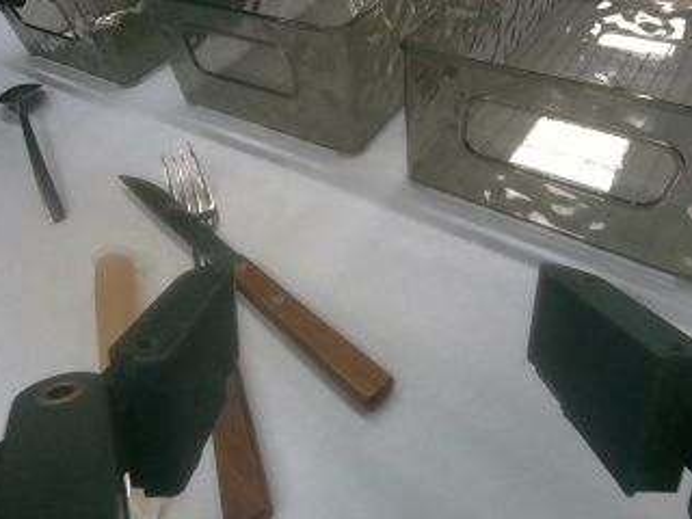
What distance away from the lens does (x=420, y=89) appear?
0.212m

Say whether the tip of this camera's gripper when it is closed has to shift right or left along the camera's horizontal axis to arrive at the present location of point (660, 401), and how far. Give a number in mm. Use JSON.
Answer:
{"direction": "right", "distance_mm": 37}

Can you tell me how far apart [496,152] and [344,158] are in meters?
0.095

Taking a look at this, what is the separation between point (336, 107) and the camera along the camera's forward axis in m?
0.255

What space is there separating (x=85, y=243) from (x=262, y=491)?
0.176m

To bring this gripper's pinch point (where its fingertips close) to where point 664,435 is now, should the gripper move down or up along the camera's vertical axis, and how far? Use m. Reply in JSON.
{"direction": "down", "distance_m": 0.019}

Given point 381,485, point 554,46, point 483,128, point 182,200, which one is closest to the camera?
point 381,485

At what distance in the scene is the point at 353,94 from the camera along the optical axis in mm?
249

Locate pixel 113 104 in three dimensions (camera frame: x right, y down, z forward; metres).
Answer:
(-0.173, -0.115, 0.346)

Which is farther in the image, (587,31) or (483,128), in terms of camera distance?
(587,31)

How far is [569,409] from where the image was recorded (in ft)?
0.287

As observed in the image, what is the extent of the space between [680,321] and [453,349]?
0.303ft

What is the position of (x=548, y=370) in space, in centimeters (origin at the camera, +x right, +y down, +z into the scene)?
(4.0, 2.2, 9.4)

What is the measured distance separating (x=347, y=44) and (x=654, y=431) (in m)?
0.207

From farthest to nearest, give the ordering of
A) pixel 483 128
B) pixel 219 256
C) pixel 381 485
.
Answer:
pixel 219 256 → pixel 483 128 → pixel 381 485

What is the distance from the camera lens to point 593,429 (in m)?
0.080

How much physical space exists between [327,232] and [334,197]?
26 millimetres

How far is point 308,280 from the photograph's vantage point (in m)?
0.225

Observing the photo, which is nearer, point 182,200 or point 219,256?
point 219,256

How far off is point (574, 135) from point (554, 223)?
40 millimetres

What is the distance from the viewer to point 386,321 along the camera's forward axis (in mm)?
206

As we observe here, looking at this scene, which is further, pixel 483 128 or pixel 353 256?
pixel 353 256

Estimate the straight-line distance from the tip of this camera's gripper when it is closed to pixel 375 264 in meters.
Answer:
0.114

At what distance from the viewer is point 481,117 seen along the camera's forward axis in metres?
0.206

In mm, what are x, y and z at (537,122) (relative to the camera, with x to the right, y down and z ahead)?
(84, -60, 206)

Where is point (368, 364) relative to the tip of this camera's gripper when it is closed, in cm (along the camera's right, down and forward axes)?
(0.1, 3.4, 7.0)

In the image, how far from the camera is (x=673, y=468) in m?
0.071
